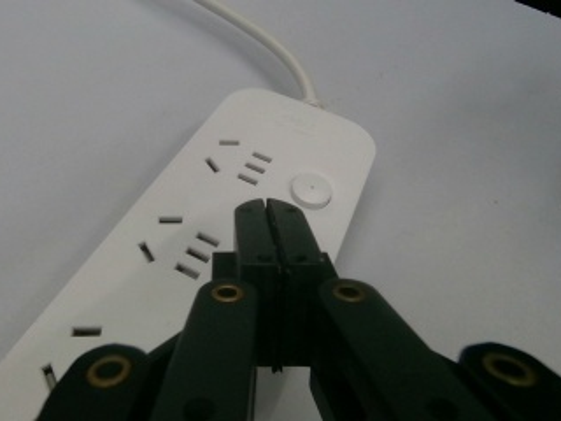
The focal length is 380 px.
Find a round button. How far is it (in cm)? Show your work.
Position in the image: (311, 190)
Endpoints: (291, 191), (330, 191)
Size in the image = 330 - 291 = 39 px
Physical size ≈ 1.4 cm
Depth = focal length × physical size / size in the image = 380 × 1.4 / 39 = 13.6 cm
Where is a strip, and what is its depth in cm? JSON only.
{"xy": [205, 228], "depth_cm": 12.2}
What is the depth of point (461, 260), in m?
0.158
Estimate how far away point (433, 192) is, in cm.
17.9
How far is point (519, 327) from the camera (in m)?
0.142
